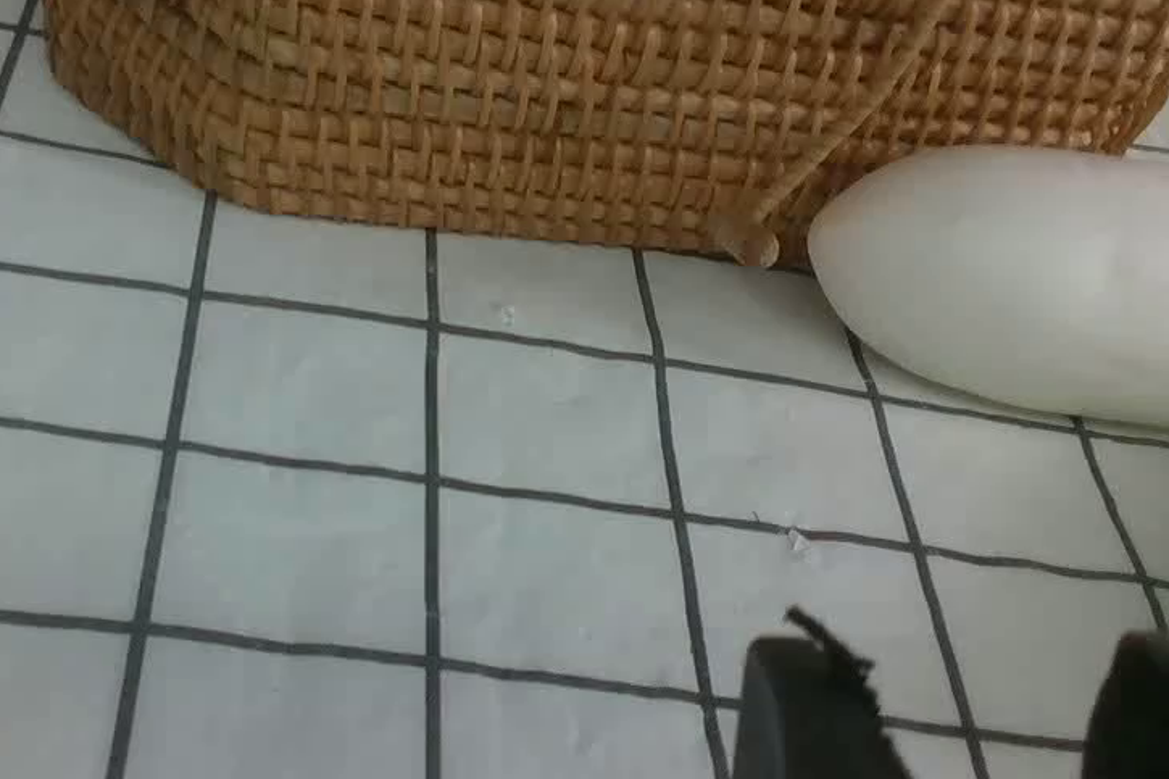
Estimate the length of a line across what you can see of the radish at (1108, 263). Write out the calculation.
Real span ≈ 5.6 cm
Endpoints: (1089, 416), (1122, 157)
Span in the image = √((1122 - 1089)² + (416 - 157)²) = 261 px
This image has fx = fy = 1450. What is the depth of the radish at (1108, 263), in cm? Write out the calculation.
Depth = focal length × real span / span in the image = 1450 × 5.6 / 261 = 31.1 cm
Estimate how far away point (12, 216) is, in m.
0.300
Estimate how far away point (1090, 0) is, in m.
0.303
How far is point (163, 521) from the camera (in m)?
0.255
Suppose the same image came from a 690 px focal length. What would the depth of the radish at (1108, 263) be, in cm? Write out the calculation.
Depth = focal length × real span / span in the image = 690 × 5.6 / 261 = 14.8 cm
